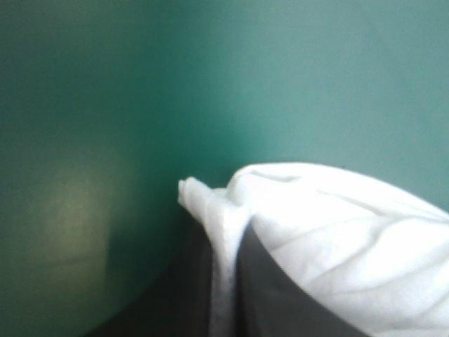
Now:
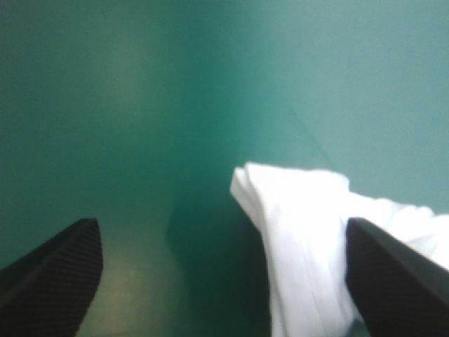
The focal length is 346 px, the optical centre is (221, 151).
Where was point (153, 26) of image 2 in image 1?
out of view
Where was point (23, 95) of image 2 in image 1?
out of view
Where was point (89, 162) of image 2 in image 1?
[81, 31]
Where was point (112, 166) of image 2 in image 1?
[114, 38]
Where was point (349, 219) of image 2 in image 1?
moved
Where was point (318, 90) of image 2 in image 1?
out of view
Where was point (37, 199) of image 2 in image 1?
[10, 79]
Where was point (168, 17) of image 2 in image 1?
out of view
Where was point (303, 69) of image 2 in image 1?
out of view
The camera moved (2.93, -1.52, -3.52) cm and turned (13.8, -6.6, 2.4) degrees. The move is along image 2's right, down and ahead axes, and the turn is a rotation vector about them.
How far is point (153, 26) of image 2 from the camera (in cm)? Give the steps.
Same point in image 1: out of view, so can't triangulate
Estimated depth ≈ 18.2 cm
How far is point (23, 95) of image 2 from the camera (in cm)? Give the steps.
Same point in image 1: out of view, so can't triangulate
Estimated depth ≈ 18.7 cm
